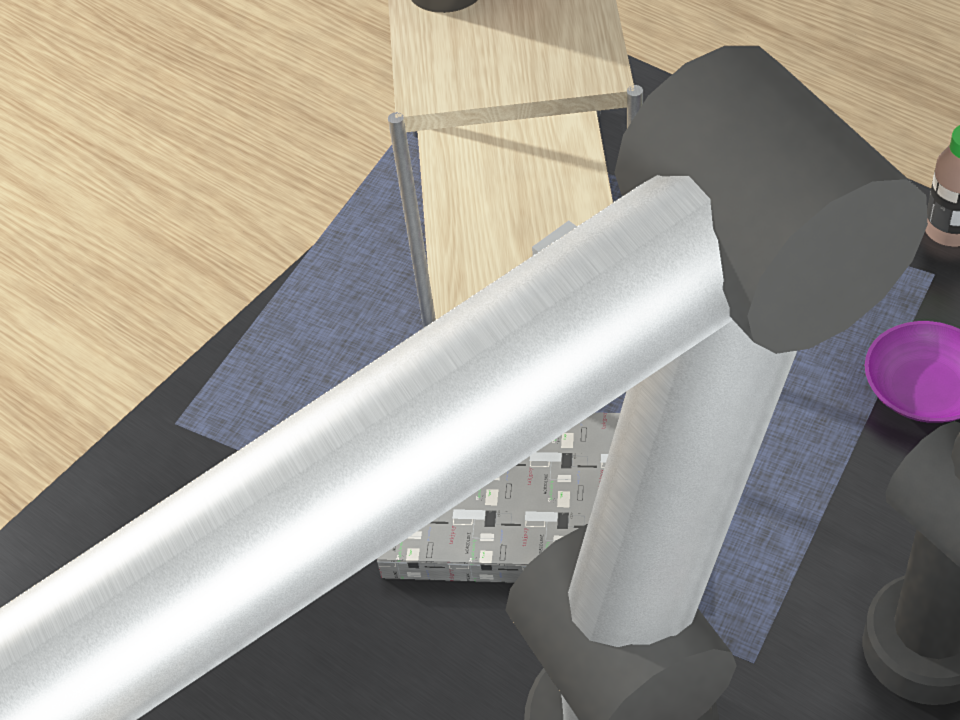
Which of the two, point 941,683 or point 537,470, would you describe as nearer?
point 941,683

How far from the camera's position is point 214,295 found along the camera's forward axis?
2.651m

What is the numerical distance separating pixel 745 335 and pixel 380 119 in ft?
7.250

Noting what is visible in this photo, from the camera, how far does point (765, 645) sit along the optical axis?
1117mm

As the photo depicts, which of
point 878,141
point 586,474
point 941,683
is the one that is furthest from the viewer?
point 878,141

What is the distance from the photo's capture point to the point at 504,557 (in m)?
1.150

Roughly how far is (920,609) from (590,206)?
0.496 meters

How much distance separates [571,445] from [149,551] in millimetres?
564

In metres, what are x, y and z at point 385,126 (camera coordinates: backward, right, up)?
(-2.877, -0.172, 0.424)

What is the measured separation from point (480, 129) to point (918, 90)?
160.3 cm

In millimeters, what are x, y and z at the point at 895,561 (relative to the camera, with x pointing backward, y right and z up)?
(-1150, 302, -146)

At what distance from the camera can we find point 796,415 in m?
1.238

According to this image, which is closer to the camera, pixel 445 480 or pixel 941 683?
pixel 445 480

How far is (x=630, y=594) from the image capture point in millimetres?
884

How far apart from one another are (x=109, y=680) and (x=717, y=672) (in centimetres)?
40.4

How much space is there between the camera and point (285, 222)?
274.5 cm

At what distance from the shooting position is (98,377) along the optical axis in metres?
2.559

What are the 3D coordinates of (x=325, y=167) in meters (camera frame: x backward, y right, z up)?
(-2.822, -0.275, 0.343)

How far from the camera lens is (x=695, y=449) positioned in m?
0.798

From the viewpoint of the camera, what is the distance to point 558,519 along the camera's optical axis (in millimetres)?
1166

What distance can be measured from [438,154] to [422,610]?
46.1 centimetres

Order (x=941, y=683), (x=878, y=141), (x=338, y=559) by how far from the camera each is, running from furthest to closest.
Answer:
(x=878, y=141) → (x=941, y=683) → (x=338, y=559)

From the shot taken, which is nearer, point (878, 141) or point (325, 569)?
point (325, 569)
